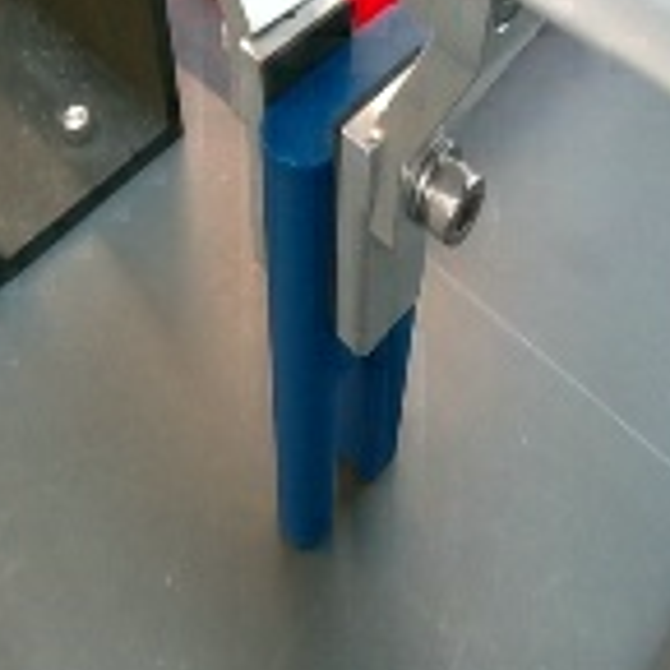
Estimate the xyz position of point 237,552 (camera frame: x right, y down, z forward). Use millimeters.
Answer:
(-27, 45, 195)

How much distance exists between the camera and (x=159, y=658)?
18.0cm

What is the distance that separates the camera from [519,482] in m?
0.208

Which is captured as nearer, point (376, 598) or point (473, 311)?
point (376, 598)

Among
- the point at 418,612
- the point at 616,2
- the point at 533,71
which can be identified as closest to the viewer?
the point at 616,2

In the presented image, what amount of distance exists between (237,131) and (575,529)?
6.47 inches

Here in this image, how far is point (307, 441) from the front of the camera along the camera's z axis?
0.566ft

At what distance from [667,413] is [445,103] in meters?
0.147

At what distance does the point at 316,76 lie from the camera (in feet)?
0.448

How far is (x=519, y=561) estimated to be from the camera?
19.6 cm

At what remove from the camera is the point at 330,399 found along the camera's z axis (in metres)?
0.166

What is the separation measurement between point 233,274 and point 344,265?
115 millimetres

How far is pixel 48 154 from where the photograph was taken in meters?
0.263

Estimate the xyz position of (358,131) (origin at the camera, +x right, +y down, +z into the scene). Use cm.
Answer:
(0.4, -2.5, 12.1)

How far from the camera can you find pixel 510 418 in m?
0.219

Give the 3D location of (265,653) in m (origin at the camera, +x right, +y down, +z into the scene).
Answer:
(-0.018, 0.062, 0.182)

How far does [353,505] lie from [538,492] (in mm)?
53

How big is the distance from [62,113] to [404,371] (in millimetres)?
164

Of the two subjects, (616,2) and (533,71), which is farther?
(533,71)

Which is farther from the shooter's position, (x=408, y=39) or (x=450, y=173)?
(x=408, y=39)

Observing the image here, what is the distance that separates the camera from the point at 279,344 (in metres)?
0.156

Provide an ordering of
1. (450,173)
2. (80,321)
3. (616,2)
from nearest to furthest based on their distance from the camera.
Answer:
(616,2), (450,173), (80,321)

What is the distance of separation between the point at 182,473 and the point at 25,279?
8.4 cm
